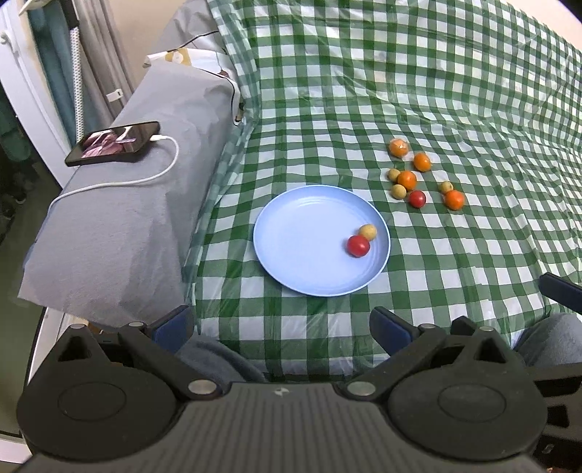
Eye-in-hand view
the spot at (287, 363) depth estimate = 12.4 inches
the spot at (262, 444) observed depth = 1.6 inches
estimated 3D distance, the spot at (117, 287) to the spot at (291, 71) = 24.0 inches
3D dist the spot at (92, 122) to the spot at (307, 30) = 26.9 inches
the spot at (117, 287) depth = 9.2 inches
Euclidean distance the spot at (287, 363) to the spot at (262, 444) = 11.7 inches
